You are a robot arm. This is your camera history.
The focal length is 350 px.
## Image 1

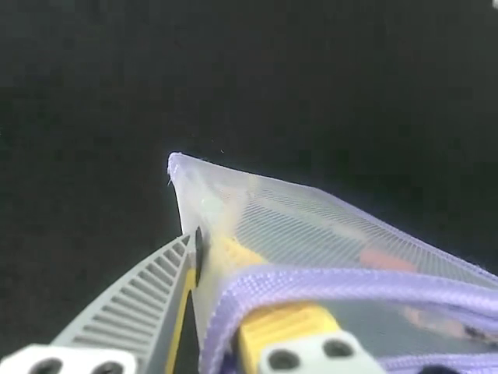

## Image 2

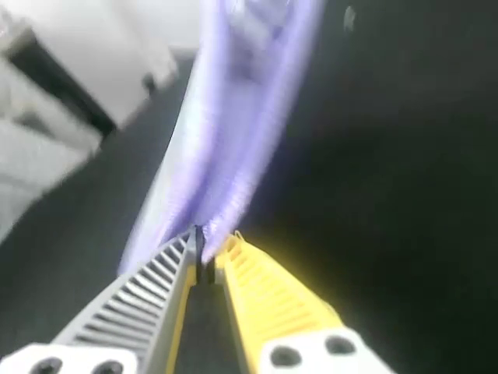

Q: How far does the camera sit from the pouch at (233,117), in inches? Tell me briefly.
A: Estimated at 5.4 in.
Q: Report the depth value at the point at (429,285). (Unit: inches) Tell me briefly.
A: Roughly 7.3 in from the viewpoint.
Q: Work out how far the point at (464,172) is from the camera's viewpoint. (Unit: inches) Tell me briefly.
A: Its depth is about 8.6 in.
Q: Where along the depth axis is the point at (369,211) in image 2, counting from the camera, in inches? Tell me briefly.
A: Somewhere near 9.0 in.
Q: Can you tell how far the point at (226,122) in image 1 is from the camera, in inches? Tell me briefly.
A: Its depth is about 12.0 in.
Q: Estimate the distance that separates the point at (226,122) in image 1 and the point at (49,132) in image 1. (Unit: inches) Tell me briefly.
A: 5.6 in
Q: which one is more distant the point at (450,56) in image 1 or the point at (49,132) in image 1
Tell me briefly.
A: The point at (450,56) in image 1 is further.
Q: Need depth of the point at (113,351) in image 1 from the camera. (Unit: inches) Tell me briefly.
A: Estimated at 2.9 in.
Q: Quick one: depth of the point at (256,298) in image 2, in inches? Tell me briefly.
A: 3.8 in or so.
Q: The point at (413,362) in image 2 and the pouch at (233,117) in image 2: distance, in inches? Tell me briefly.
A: Best guess: 5.6 in.
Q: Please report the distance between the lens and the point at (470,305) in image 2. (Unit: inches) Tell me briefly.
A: I'd say 6.8 in.
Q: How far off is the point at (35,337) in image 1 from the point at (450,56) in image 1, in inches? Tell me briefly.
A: About 17.5 in apart.
